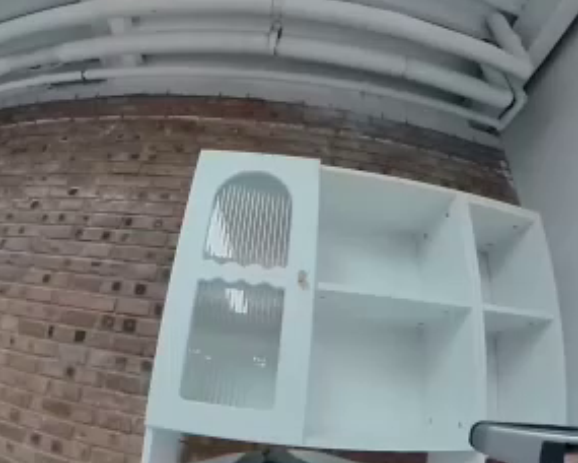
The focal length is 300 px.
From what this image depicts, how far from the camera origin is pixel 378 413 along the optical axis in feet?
2.345

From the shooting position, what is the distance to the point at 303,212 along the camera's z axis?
2.264 feet

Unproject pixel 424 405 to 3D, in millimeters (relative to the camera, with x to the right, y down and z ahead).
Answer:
(384, 457, 720)

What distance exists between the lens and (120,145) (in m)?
1.145

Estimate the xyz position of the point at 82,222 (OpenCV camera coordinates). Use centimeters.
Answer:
(-73.2, -5.7, 96.1)

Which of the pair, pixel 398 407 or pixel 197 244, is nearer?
pixel 197 244

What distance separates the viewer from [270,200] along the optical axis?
705 millimetres

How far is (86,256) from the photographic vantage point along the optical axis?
901 millimetres

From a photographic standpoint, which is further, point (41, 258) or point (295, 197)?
point (41, 258)

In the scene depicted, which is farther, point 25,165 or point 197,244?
point 25,165

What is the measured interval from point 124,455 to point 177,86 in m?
1.462

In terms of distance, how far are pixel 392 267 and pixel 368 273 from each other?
86mm

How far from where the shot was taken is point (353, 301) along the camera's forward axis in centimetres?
68.0

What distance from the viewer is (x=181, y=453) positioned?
0.655 m

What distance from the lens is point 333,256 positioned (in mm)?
912

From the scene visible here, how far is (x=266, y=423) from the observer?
474 millimetres

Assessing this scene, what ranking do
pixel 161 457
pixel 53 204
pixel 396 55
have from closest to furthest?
pixel 161 457
pixel 53 204
pixel 396 55

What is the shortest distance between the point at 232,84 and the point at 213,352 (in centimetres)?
119.6

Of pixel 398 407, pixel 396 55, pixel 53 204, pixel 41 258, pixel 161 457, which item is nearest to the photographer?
pixel 161 457

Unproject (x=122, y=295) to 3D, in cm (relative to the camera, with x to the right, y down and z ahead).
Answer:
(-51.9, 18.7, 85.6)

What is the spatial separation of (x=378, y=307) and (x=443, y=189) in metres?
0.370

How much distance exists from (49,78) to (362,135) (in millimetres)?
1415

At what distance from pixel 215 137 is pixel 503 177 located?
4.272ft
